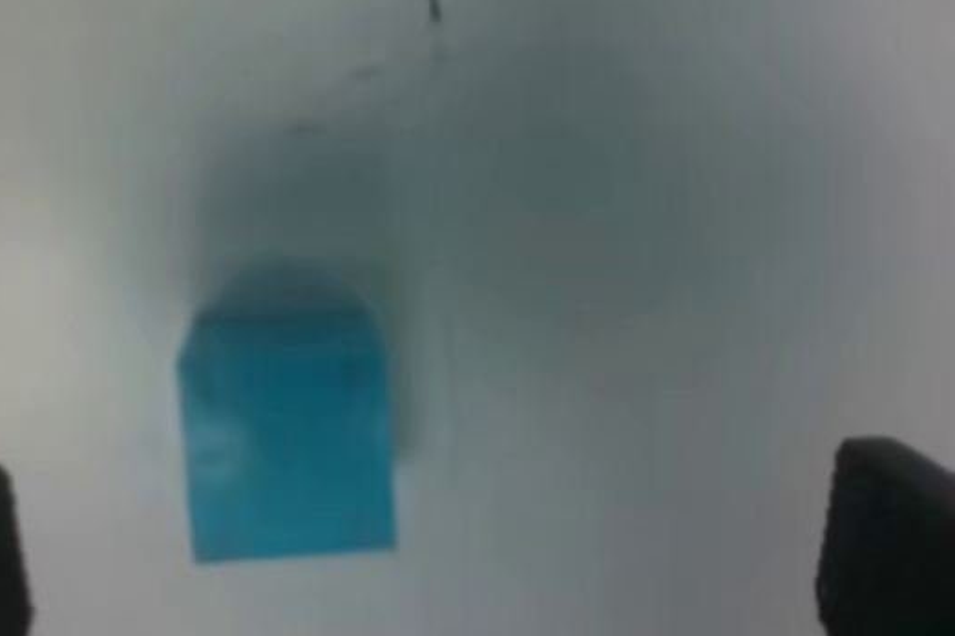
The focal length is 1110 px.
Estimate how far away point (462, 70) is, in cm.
24.7
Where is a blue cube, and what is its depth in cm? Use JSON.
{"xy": [289, 428], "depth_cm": 21.3}
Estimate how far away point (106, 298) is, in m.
0.244
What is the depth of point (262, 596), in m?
0.253
